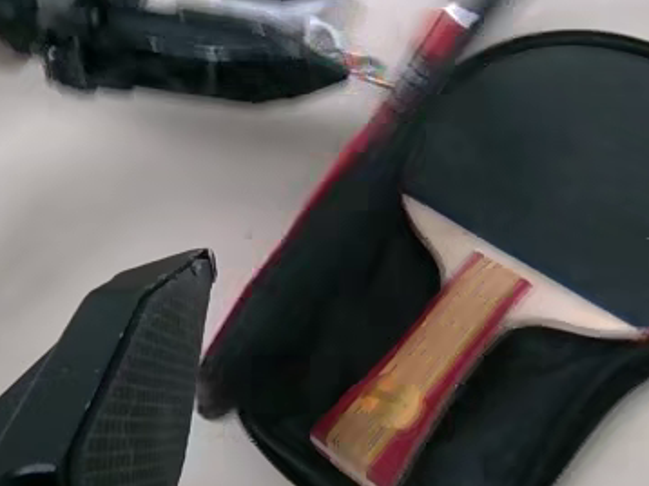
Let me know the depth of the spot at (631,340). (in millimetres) It's roughly 270 mm from the lens.
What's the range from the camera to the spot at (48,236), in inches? That's 12.1 in.
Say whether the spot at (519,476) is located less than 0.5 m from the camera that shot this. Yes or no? yes
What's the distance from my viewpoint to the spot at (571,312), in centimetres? Somewhere near 27.8 cm.
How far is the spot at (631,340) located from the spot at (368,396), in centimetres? Just about 10.4 cm.
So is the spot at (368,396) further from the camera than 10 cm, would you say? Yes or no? yes
